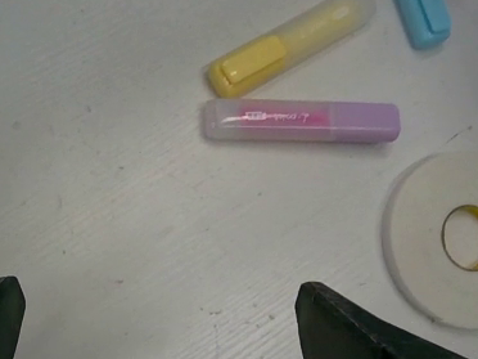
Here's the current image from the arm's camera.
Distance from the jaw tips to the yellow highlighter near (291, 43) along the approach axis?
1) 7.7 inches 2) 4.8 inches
1
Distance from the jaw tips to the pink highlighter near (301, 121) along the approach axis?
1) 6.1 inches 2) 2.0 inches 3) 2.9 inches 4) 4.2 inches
1
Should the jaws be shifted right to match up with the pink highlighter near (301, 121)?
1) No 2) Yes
2
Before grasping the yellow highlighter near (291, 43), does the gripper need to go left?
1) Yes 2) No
2
